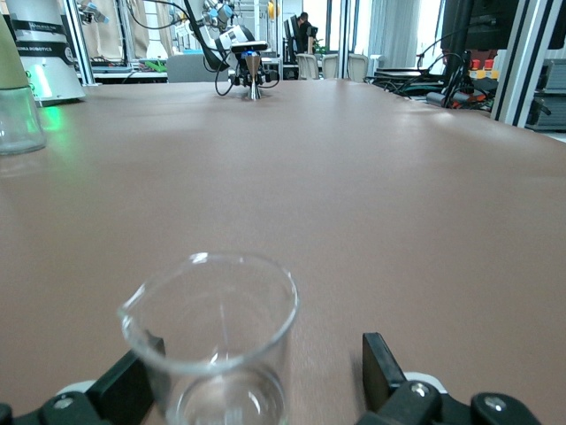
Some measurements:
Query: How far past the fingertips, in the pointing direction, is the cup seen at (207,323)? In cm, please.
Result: About 1.0 cm.
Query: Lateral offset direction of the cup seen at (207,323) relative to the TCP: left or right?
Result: Left.
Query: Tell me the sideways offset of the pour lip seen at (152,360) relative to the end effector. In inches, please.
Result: Left: 1.7 in.
